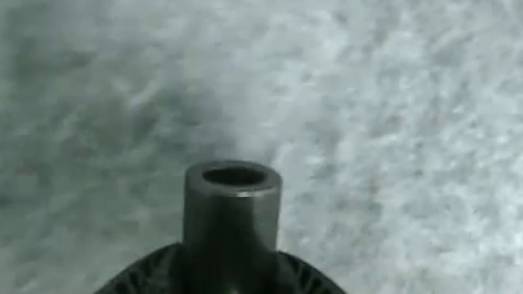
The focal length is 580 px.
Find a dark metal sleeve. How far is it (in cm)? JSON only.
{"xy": [233, 197], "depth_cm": 10.5}
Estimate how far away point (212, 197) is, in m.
0.106
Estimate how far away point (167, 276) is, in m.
0.110
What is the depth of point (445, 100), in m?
0.138
